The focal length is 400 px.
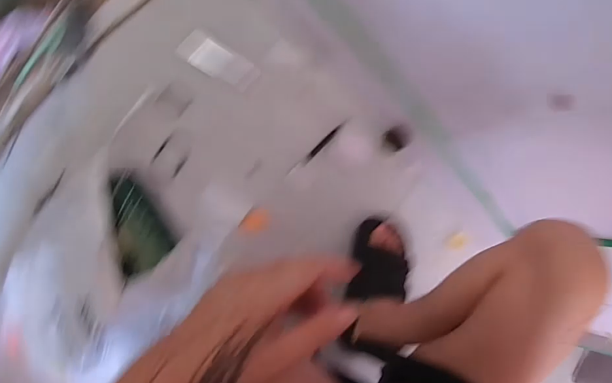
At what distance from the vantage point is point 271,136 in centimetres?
63.4

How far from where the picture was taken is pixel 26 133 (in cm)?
47.8

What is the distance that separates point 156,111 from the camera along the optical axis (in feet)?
1.859

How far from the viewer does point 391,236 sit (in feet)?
2.233

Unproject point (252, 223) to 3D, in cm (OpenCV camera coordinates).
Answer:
(-8.3, 4.9, 61.8)

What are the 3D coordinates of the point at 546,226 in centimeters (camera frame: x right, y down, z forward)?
(23.4, 3.6, 34.1)

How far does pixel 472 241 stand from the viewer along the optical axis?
79.4cm

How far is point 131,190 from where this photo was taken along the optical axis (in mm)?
532

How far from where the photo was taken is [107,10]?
52.6 cm

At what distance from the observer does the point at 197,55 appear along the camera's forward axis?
57.3 centimetres

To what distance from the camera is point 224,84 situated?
0.598 meters

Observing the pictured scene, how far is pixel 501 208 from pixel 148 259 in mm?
631

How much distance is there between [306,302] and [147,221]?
350mm

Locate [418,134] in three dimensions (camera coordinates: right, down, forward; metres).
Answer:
(0.198, -0.100, 0.685)
